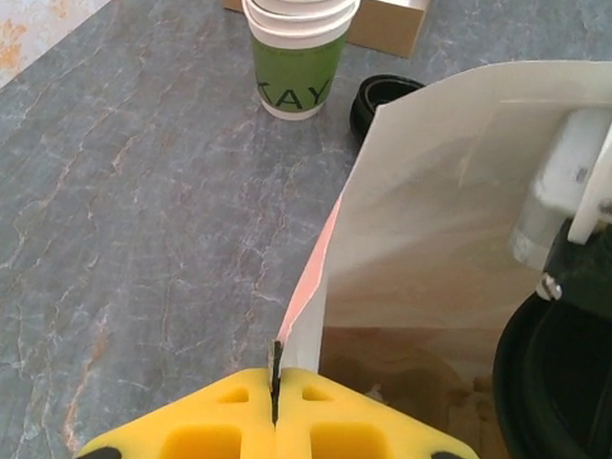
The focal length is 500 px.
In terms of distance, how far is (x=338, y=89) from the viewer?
0.474 m

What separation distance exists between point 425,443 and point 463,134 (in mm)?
99

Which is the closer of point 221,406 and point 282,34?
point 221,406

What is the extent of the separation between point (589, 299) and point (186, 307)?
0.964 ft

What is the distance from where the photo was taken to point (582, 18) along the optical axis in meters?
0.542

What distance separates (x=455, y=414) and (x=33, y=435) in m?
0.266

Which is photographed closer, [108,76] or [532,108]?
[532,108]

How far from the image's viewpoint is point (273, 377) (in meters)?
0.085

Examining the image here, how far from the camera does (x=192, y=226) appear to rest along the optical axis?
39.5cm

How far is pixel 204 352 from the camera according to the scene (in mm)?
350

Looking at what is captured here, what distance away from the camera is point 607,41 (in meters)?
0.528

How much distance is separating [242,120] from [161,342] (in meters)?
0.209

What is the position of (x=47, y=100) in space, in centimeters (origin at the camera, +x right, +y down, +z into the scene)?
(-24.3, -12.1, 44.5)

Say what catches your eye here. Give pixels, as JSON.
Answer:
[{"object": "spare black lid", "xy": [382, 96]}]

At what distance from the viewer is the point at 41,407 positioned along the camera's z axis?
0.325 m

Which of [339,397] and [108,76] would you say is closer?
[339,397]

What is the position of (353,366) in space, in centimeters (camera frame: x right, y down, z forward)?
(2.8, 8.1, 30.0)

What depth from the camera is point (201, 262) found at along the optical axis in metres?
0.382
